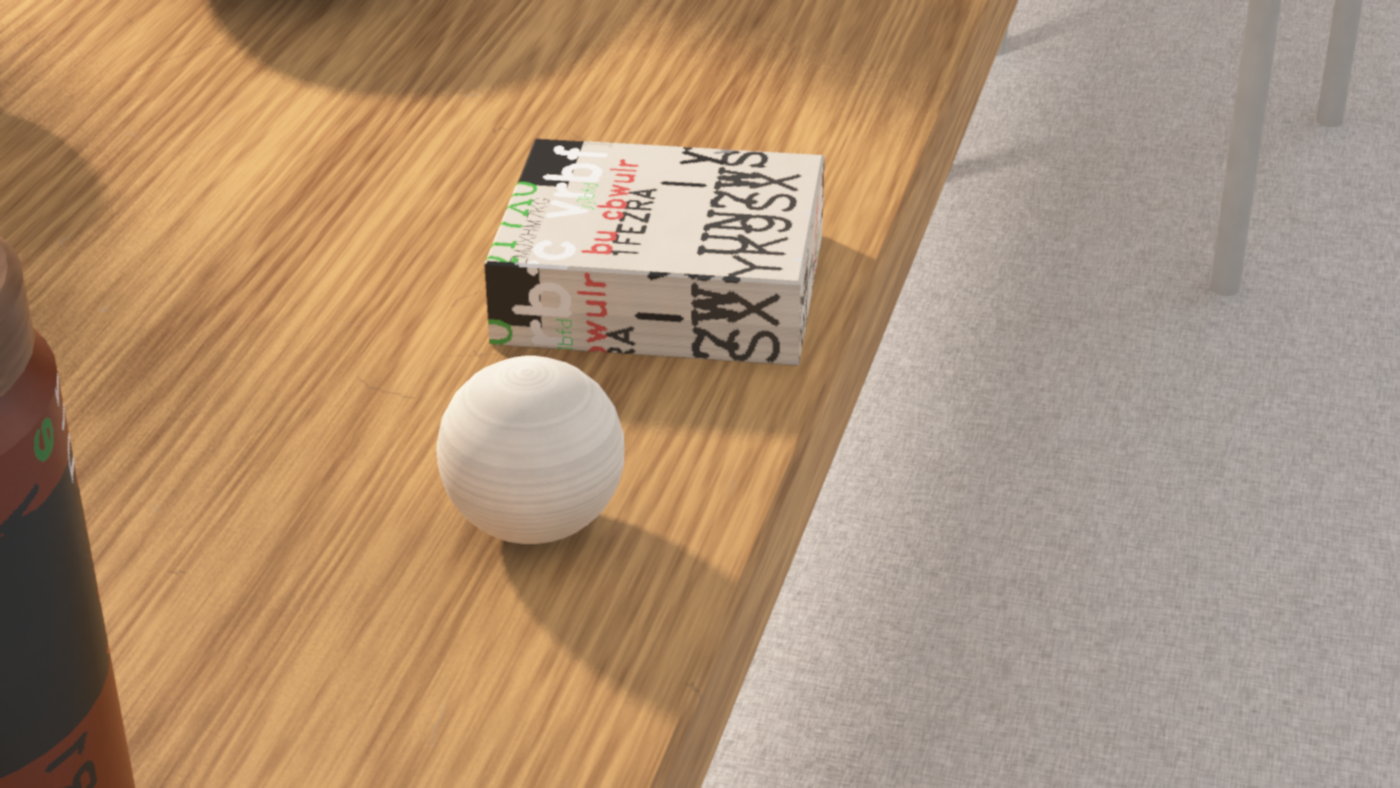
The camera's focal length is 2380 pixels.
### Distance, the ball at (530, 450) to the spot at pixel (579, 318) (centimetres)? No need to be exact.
9

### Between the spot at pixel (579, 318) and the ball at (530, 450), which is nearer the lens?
ball at (530, 450)

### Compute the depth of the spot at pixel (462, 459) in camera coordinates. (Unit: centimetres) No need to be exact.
53

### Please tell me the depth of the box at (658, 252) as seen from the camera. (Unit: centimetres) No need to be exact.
61

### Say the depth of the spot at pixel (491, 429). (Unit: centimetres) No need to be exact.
52

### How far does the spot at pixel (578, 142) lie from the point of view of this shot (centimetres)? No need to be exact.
66

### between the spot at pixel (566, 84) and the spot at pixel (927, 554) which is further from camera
spot at pixel (927, 554)

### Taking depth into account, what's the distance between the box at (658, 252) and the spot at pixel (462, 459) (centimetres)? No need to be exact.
10

